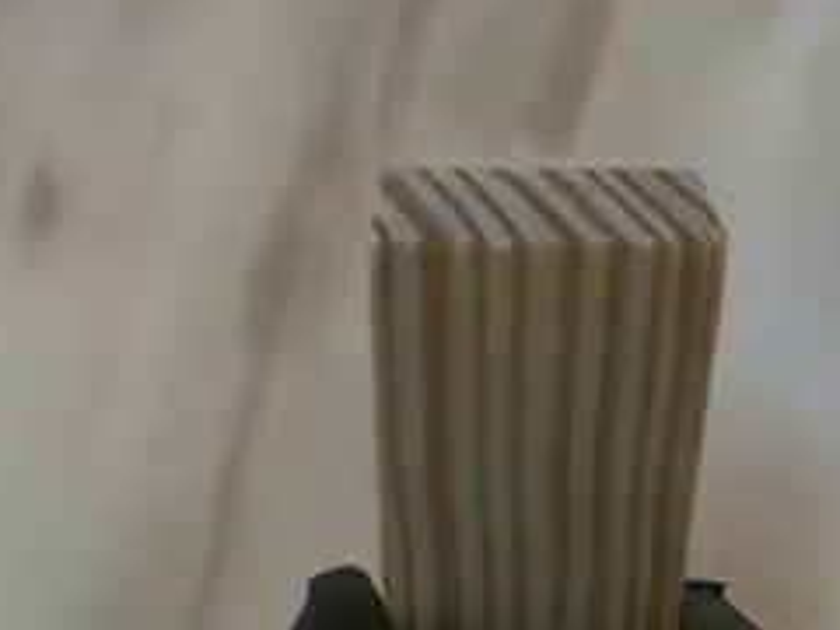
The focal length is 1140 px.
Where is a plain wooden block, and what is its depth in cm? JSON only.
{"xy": [547, 267], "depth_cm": 7.7}
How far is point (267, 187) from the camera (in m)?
0.282
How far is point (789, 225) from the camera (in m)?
0.262
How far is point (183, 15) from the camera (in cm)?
28.6
